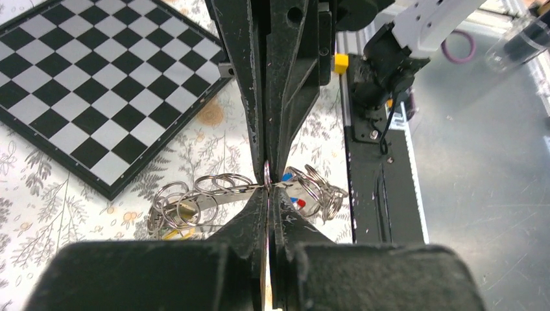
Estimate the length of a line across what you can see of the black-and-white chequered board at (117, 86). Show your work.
Real size ≈ 30.9 cm
Opposite edges: (22, 16), (177, 130)
Size in the image = √((177 − 22)² + (130 − 16)²) = 192 px
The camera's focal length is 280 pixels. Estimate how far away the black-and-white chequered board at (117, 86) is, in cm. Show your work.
Distance from the camera = focal length × real size / size in the image = 280 × 30.9 / 192 = 45.1 cm
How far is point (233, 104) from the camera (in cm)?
47.5
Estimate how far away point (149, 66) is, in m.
0.446
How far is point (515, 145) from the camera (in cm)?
57.4
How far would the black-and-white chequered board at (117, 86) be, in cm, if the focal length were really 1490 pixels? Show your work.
Distance from the camera = focal length × real size / size in the image = 1490 × 30.9 / 192 = 239.8 cm
